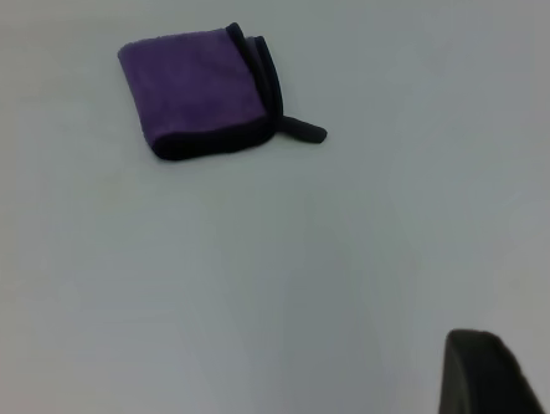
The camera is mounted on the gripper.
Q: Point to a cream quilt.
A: I don't see the cream quilt anywhere in the frame.
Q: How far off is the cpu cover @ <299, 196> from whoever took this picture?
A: I don't see the cpu cover anywhere in the frame.
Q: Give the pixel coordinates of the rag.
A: <199, 95>
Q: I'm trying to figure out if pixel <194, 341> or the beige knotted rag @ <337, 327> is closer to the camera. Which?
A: I don't see any beige knotted rag in this image.
